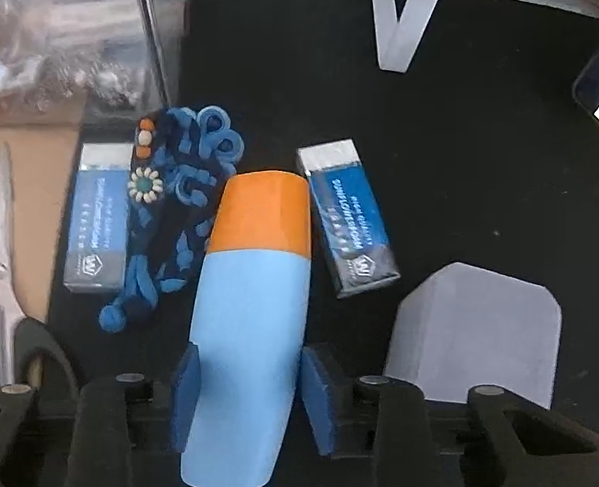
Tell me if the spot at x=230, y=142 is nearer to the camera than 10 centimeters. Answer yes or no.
No.

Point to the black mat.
x=473, y=70

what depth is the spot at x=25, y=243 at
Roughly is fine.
Around 20 centimeters.

